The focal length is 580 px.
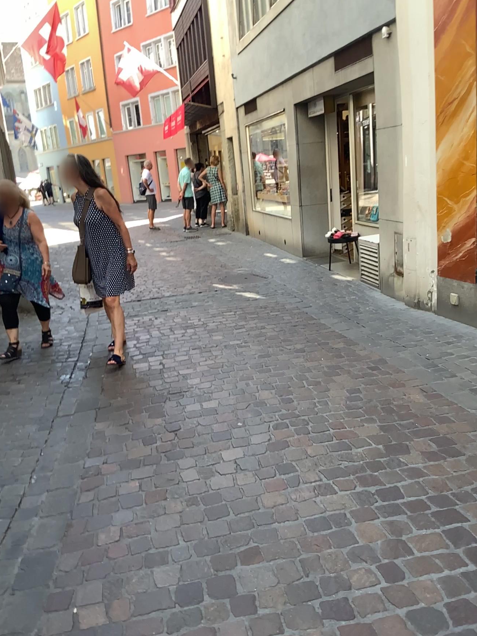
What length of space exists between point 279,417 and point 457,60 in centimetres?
305

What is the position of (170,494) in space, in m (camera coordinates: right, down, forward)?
(-0.30, 0.79, 2.63)

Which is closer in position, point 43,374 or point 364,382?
point 364,382

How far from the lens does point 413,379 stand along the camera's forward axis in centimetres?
374

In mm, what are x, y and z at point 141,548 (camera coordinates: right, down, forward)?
(-378, 894, 2264)

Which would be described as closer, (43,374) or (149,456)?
(149,456)

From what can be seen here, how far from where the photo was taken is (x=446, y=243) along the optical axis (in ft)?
15.6

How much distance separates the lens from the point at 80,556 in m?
2.26

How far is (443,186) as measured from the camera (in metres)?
4.61

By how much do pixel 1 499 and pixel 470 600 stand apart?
2.05 meters

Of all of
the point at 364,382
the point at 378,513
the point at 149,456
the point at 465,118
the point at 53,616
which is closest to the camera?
the point at 53,616

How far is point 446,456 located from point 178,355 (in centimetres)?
240

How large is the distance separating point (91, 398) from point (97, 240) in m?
1.30

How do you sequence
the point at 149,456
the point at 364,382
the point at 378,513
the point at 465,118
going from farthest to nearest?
the point at 465,118 → the point at 364,382 → the point at 149,456 → the point at 378,513

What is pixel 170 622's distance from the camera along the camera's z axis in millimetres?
1871

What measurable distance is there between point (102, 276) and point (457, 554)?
3.35 metres

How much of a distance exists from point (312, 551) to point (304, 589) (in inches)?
8.0

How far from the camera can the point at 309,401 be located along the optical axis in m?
3.51

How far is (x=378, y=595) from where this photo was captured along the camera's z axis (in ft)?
6.26

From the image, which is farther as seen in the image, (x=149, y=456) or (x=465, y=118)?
(x=465, y=118)

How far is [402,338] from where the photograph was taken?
4595 mm

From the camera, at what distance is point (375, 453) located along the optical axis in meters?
2.82

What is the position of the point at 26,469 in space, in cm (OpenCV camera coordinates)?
(-109, 78, 301)
